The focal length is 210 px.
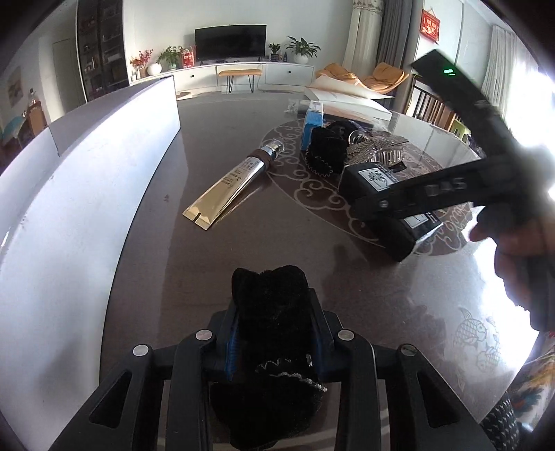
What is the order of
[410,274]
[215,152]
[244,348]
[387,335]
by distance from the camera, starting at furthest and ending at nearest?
[215,152] > [410,274] > [387,335] > [244,348]

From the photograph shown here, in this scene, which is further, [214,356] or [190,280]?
[190,280]

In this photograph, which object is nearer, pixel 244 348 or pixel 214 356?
pixel 214 356

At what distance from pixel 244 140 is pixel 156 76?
2885mm

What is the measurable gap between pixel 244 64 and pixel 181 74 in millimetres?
794

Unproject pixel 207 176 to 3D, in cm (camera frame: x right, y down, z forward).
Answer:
(-7.2, -7.4, 22.7)

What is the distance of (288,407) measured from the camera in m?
0.070

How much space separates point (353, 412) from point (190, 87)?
119.96 inches

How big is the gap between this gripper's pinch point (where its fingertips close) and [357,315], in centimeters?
6.5

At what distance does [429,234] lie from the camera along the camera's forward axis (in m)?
0.152

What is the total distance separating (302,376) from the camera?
0.078 meters

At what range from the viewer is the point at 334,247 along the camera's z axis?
0.573ft

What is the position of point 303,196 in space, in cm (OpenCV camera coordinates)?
(3.2, -4.6, 21.2)

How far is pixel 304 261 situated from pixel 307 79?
116.77 inches

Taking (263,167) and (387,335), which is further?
(263,167)

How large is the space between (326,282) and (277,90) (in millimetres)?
2902

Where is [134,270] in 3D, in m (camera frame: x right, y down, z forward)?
(-0.115, 0.024, 0.151)

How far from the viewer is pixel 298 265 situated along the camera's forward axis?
0.535 feet

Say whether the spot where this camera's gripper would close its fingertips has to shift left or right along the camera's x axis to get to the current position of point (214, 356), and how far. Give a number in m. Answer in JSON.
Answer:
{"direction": "left", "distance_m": 0.021}

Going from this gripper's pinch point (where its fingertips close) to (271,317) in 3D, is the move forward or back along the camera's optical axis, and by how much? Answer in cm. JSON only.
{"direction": "back", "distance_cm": 3.7}

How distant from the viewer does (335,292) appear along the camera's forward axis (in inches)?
5.92

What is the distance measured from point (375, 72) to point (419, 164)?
256.3 cm

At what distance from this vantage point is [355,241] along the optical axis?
0.589 ft

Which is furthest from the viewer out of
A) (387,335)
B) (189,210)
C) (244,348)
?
(189,210)

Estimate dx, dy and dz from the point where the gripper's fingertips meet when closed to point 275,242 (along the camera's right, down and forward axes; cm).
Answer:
(0.3, -3.4, 4.5)

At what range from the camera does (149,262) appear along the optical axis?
0.156 metres

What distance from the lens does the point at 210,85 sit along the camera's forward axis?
2099mm
